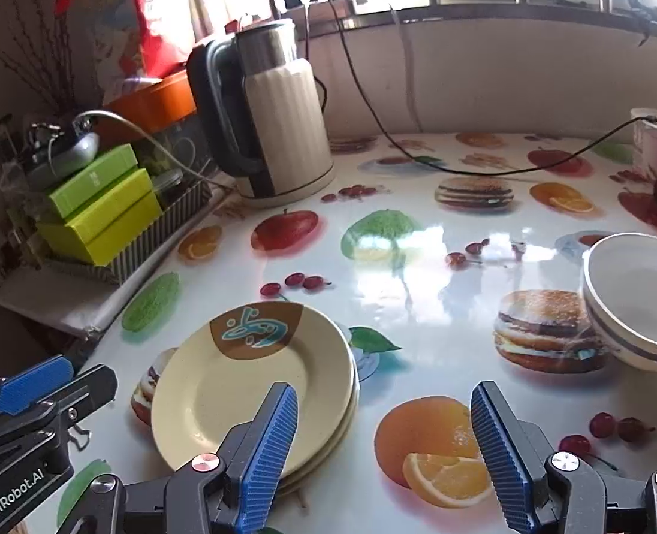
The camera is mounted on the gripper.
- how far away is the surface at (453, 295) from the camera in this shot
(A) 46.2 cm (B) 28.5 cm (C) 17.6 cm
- B
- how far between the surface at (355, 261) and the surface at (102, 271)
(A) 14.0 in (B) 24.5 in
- A
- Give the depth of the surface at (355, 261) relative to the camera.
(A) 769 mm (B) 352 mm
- B
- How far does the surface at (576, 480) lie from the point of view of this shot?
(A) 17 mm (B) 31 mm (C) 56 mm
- C
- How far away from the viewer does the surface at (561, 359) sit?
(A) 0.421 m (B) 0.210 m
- B
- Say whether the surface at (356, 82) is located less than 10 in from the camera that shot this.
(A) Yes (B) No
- B
